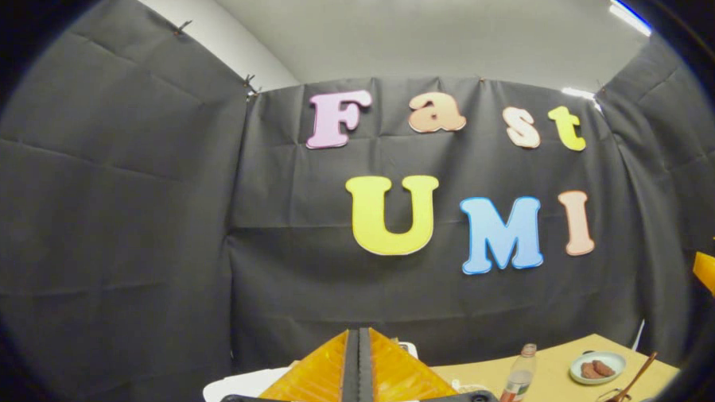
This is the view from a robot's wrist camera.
the spot at (x=478, y=252)–the spot at (x=209, y=350) distance (mm) ... 1183
est. distance the spot at (x=390, y=38) to the spot at (x=423, y=144) (mm) ... 1902
the spot at (x=209, y=350) observed depth (mm) ... 744
